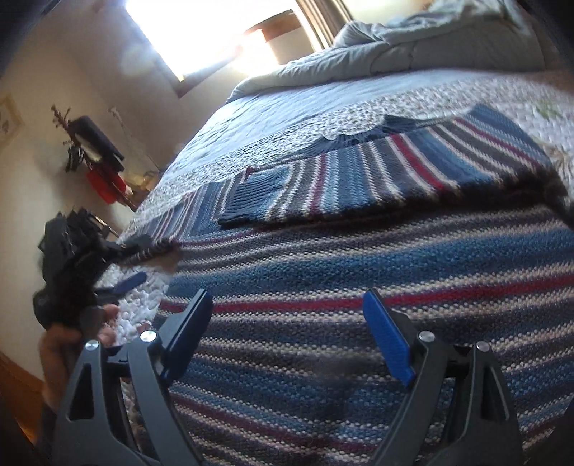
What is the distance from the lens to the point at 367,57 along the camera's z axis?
0.518 meters

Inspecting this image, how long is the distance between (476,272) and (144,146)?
9.544 ft

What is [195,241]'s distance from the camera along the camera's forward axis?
0.303m

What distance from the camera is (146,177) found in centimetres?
204.3

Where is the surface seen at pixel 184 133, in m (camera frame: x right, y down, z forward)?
(-1.130, -1.108, 1.998)

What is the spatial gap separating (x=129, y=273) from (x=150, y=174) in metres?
2.288

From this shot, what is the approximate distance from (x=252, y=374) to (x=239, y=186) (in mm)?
291

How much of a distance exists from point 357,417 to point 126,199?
7.690ft

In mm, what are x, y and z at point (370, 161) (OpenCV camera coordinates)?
(100, -92, 249)

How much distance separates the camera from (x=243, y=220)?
28.3 cm

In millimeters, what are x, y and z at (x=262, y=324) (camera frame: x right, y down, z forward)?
(-22, 73, 171)

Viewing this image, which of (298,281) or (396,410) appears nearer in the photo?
(396,410)

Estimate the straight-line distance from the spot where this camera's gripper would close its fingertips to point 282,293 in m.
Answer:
0.060

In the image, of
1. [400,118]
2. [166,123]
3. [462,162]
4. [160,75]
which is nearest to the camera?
[462,162]

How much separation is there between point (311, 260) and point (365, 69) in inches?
28.79

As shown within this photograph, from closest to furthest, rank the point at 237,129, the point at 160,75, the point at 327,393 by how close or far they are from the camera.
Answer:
1. the point at 327,393
2. the point at 237,129
3. the point at 160,75

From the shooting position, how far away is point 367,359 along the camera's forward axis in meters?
0.118

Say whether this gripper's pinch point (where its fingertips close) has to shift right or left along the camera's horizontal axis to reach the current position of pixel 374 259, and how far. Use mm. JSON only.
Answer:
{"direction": "right", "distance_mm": 66}

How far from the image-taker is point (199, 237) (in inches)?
12.03

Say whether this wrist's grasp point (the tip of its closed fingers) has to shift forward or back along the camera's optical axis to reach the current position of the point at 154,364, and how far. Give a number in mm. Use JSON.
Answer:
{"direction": "back", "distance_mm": 72}

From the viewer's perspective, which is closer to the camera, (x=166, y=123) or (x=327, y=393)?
(x=327, y=393)

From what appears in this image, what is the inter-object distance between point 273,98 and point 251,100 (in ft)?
0.750

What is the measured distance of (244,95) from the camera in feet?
3.788

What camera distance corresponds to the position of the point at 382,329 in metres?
0.082

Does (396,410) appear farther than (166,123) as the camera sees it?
No

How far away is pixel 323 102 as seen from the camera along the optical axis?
572 mm

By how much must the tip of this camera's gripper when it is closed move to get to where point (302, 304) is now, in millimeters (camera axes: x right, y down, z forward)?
(10, 18, 41)
